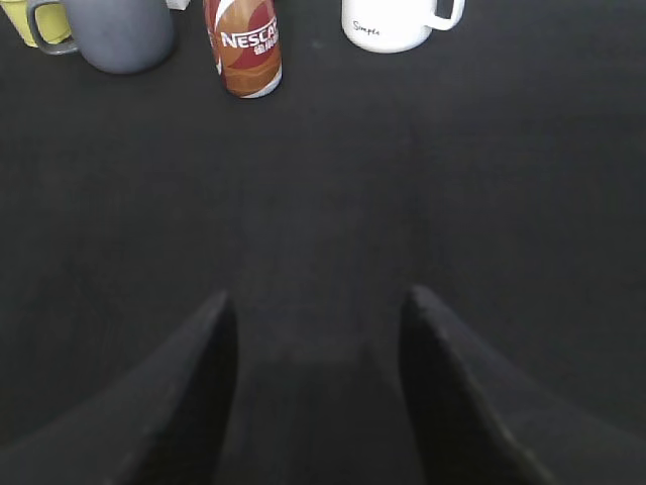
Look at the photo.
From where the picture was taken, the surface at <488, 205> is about thirty-five centimetres away.
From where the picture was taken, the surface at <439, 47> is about forty-five centimetres away.
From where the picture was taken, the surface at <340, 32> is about forty-seven centimetres away.
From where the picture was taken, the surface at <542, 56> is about forty-three centimetres away.
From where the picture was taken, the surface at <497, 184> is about thirty-six centimetres away.
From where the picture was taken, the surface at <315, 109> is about forty-one centimetres away.
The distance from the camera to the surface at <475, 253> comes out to thirty-three centimetres.
